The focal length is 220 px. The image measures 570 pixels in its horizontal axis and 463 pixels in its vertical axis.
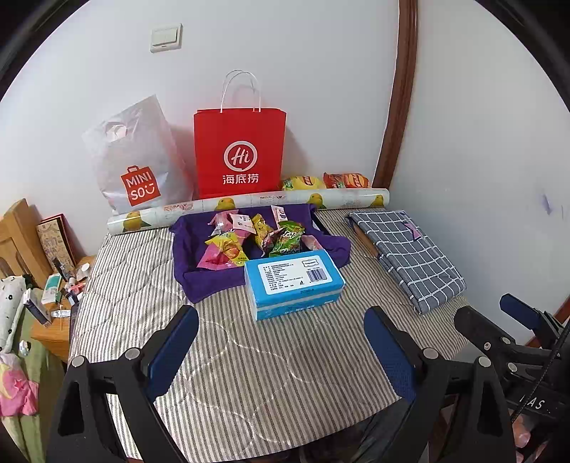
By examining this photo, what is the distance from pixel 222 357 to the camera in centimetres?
29.3

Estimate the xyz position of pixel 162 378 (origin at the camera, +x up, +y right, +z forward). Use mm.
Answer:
(-51, -47, 66)

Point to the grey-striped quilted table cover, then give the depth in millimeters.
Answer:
(249, 374), 278 millimeters

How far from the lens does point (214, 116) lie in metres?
0.426

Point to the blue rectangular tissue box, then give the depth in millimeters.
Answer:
[292, 281], 349 millimeters

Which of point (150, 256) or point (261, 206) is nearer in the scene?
point (150, 256)

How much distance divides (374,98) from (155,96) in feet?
2.332

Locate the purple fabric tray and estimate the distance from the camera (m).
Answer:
(185, 249), 0.417 m

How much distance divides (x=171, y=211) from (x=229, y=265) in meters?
0.221

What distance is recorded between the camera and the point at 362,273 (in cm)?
45.9

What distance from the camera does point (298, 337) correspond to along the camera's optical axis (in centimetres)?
33.4

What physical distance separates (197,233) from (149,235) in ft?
0.454

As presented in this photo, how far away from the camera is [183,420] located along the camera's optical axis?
0.678 ft

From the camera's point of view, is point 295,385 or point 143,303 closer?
point 295,385

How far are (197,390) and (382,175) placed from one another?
3.018 feet

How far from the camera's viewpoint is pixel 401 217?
61.0 centimetres

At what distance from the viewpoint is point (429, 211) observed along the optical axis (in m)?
0.642

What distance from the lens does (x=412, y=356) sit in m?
0.067

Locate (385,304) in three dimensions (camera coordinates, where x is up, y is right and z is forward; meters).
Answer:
(-0.114, 0.210, 0.394)

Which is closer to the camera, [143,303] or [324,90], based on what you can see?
[143,303]
